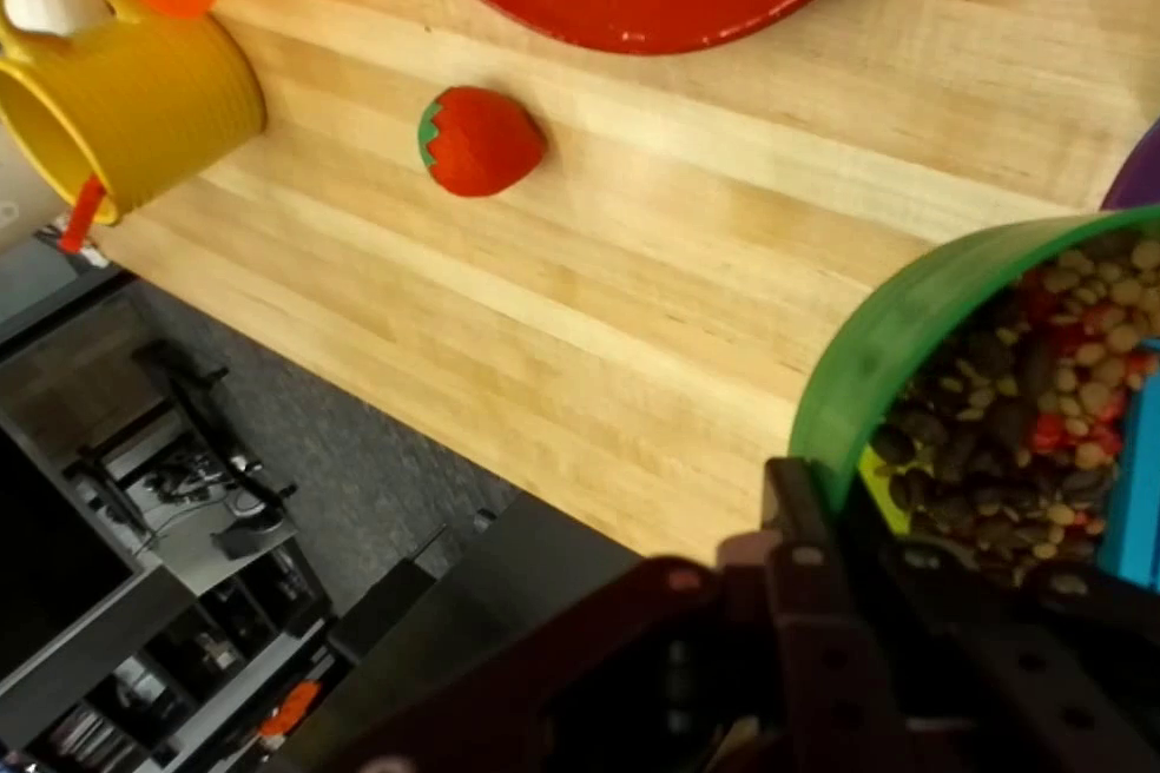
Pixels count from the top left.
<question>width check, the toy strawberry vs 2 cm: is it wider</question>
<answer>Yes.</answer>
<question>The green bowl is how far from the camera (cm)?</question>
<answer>Approx. 15.2 cm.</answer>
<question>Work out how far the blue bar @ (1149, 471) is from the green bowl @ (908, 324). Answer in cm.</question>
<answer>Approx. 6.2 cm.</answer>
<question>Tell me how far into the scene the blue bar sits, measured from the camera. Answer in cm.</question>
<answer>Approx. 17.0 cm.</answer>
